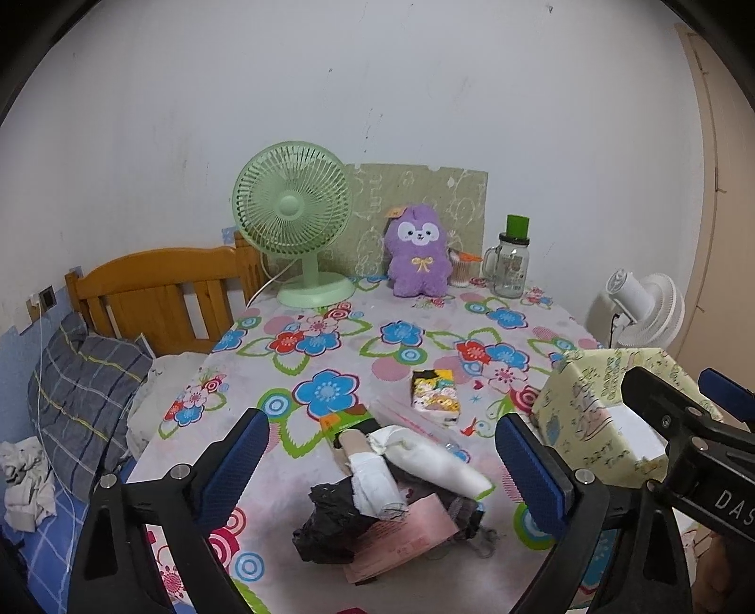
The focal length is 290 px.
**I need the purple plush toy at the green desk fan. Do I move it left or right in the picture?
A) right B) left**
B

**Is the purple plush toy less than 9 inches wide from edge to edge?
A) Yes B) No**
A

